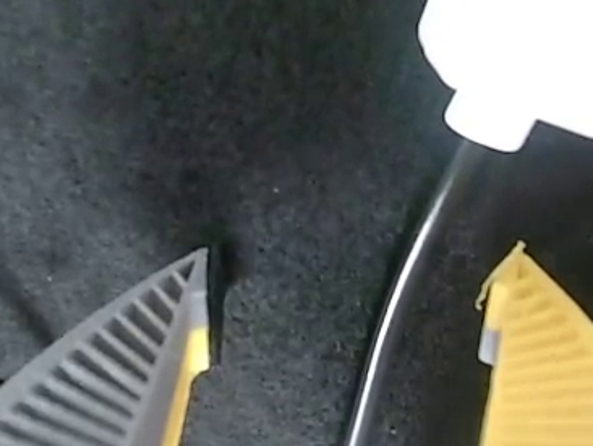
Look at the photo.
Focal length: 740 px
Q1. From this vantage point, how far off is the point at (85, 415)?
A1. 9.0 centimeters

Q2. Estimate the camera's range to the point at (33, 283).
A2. 12.9 centimeters

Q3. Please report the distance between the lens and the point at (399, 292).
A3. 13.1 centimeters

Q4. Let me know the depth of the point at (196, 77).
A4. 11.2 centimeters

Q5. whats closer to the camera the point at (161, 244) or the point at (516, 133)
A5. the point at (516, 133)

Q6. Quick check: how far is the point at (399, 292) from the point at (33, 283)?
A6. 6.4 centimeters

